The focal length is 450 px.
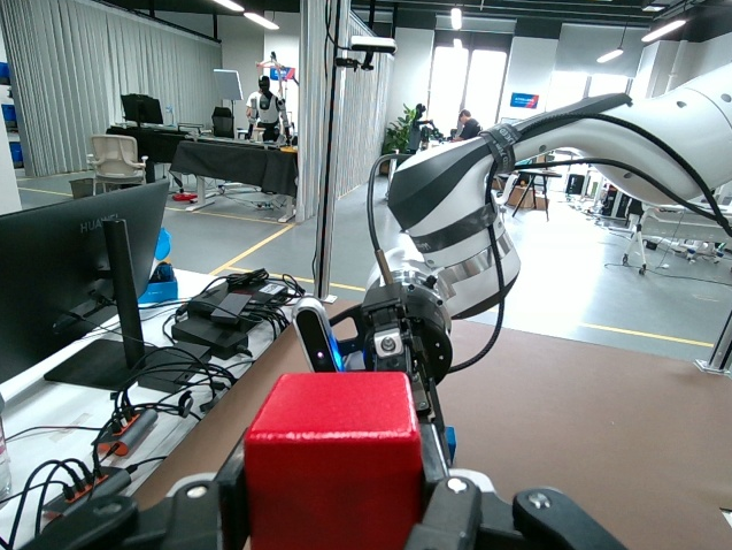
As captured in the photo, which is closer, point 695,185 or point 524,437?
point 695,185

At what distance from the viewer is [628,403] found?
106.0 centimetres

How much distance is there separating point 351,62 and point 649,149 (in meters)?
0.990

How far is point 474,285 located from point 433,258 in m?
0.053

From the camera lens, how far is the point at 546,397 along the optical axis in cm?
104.9

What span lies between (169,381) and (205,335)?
0.198 metres

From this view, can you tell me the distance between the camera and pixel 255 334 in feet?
3.987

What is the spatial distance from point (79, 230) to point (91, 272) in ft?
0.351

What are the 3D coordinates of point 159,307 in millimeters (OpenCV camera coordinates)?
(-610, 97, 1311)

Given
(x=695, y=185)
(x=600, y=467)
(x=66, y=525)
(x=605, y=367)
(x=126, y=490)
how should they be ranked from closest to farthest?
(x=66, y=525) < (x=695, y=185) < (x=126, y=490) < (x=600, y=467) < (x=605, y=367)

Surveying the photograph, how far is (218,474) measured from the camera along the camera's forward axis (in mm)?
127

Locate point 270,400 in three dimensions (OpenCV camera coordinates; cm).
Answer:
(-3.0, 4.0, 14.0)

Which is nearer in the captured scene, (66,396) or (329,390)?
(329,390)

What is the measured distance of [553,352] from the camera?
1.280 m

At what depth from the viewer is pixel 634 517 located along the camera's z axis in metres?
0.729

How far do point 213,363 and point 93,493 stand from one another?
381 mm

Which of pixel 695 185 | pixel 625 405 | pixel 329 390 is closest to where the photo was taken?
pixel 329 390

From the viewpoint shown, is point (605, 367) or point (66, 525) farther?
point (605, 367)

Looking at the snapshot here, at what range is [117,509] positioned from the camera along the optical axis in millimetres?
107

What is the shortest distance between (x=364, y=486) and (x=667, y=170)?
18.76 inches

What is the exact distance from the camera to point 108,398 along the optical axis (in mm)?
884

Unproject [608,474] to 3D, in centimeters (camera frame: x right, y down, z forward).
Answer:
(45.4, 37.4, 81.9)

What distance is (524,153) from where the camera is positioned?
0.466 metres
